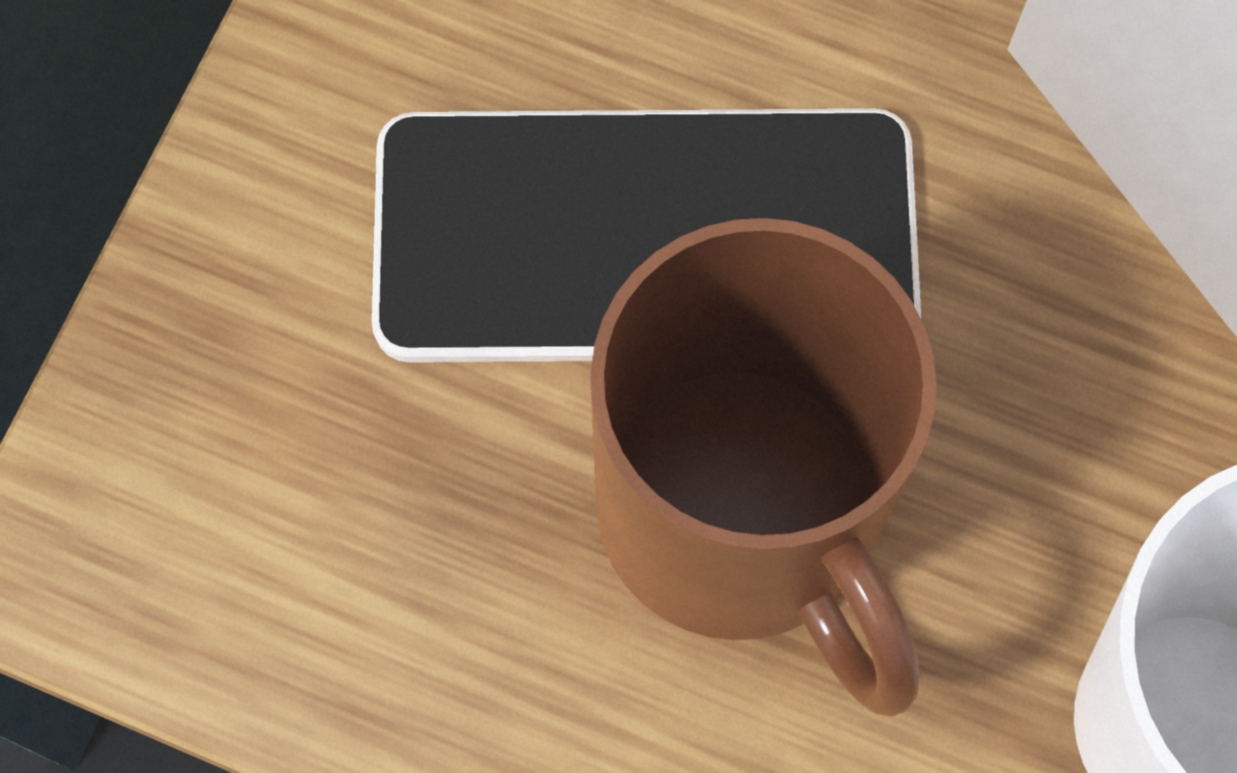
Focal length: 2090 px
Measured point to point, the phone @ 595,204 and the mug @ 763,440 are 8.2 cm apart.
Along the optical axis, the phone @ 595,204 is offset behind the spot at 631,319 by 10.1 cm.
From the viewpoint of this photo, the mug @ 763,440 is 57.3 cm away.
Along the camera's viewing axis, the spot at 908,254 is 58.5 cm out.
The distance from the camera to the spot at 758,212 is 58.8 cm.
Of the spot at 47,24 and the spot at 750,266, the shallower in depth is the spot at 750,266.
